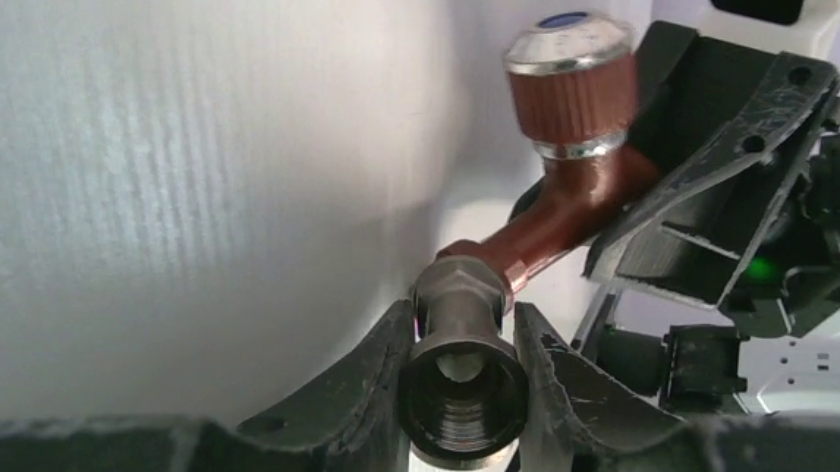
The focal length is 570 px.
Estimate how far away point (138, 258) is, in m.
0.084
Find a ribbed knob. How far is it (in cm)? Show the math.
Pixel: (572, 63)
Edges: (563, 15), (584, 141)
Size in pixels = √((584 - 563)² + (141 - 15)²) = 128 px
Real size ≈ 3.8 cm
Depth = focal length · real size / size in pixels = 570 · 3.8 / 128 = 16.9 cm
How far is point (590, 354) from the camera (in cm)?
54.8
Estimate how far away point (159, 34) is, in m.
0.083
